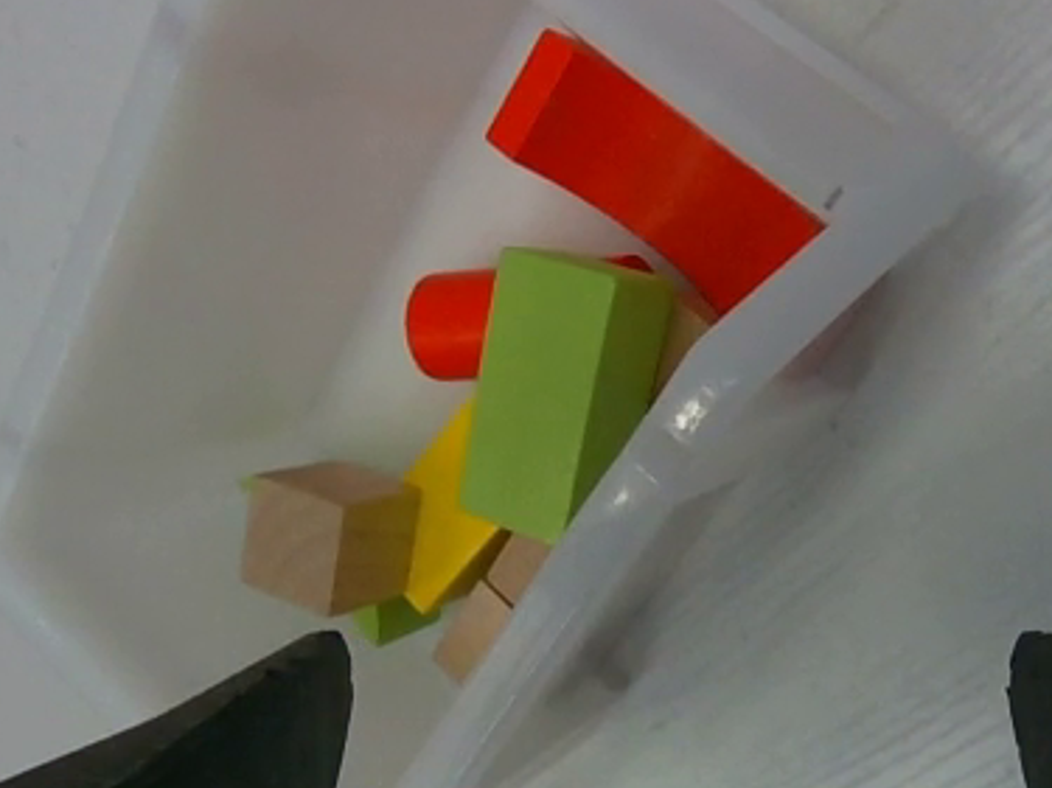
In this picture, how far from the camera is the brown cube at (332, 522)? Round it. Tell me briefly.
Depth: 8 in.
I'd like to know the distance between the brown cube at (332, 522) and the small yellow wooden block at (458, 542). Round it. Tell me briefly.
Roughly 1 in in a straight line.
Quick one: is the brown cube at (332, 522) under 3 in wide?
Yes
